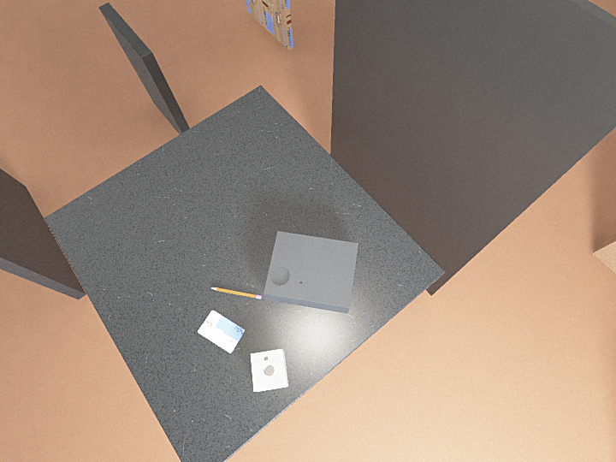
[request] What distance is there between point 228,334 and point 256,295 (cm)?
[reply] Around 9.7 centimeters
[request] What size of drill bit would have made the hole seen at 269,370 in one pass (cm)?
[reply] Around 2.1 centimeters
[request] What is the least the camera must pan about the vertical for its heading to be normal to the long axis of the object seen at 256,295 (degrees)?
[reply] Around 11°
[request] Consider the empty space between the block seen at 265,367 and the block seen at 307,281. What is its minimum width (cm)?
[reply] Around 9.8 centimeters
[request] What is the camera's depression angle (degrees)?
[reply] Around 67°
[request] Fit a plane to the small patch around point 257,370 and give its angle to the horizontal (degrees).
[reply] Around 0°
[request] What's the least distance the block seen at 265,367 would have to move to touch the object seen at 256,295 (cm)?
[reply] Around 11.5 centimeters
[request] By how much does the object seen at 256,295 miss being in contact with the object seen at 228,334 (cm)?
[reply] Around 4.3 centimeters
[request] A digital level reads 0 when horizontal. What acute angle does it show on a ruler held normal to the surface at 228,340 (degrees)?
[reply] Around 90°
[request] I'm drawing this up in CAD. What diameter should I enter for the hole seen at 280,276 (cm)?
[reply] Around 4.0 centimeters
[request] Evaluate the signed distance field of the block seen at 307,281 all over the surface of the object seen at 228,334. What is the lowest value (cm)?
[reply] Around 7.8 centimeters
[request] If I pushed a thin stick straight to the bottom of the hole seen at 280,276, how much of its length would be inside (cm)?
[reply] Around 0.5 centimeters
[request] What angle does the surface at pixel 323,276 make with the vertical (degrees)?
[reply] Around 90°
